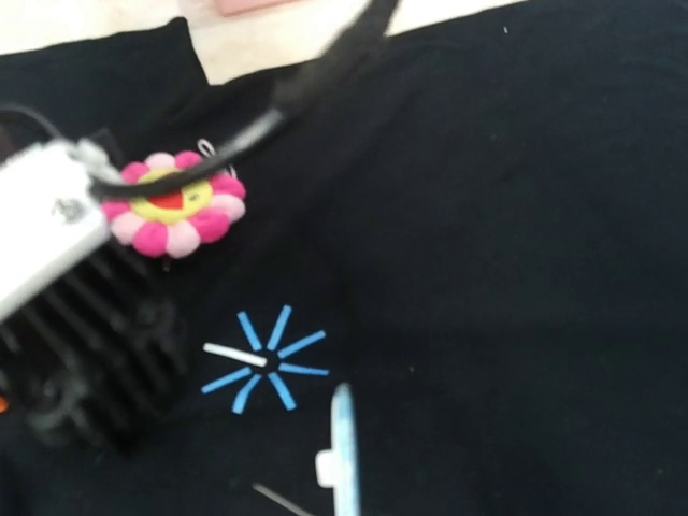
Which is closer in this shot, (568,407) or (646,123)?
(568,407)

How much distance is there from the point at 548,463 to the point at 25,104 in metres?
0.37

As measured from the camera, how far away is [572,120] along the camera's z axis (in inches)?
11.59

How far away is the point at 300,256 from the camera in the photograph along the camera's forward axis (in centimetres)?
24.7

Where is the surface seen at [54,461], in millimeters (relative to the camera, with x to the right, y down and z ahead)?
(-112, 80, 194)

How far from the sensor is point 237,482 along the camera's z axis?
0.19 metres

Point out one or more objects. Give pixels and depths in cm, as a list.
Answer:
- blue starburst (268,360): 21.8 cm
- pink flower (176,205): 24.9 cm

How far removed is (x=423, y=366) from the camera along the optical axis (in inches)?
8.38

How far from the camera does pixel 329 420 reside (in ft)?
0.66

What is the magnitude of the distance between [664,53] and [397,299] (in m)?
0.28

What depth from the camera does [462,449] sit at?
0.19m

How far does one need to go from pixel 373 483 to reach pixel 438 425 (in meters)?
0.03

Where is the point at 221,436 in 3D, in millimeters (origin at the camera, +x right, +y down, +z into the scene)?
(-44, 68, 199)

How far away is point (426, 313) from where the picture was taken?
22.7 cm

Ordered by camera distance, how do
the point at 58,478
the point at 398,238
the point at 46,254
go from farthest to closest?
the point at 398,238 → the point at 58,478 → the point at 46,254

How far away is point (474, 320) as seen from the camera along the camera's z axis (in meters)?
0.22

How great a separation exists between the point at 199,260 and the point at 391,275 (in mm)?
88

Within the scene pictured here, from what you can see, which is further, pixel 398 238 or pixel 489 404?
pixel 398 238
